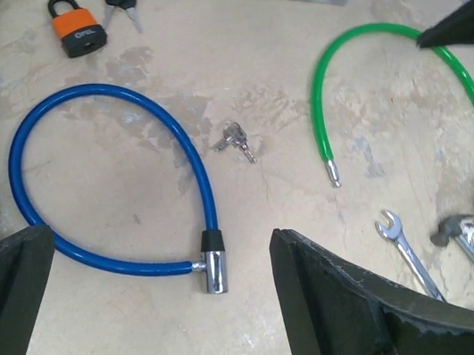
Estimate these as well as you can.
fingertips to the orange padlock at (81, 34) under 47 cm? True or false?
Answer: True.
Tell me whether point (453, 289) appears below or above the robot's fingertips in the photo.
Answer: Below.
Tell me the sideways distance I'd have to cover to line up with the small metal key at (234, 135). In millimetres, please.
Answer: Right by 68 mm.
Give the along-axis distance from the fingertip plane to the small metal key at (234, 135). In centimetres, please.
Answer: 24.0 cm.
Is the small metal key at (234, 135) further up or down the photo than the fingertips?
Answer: Up.
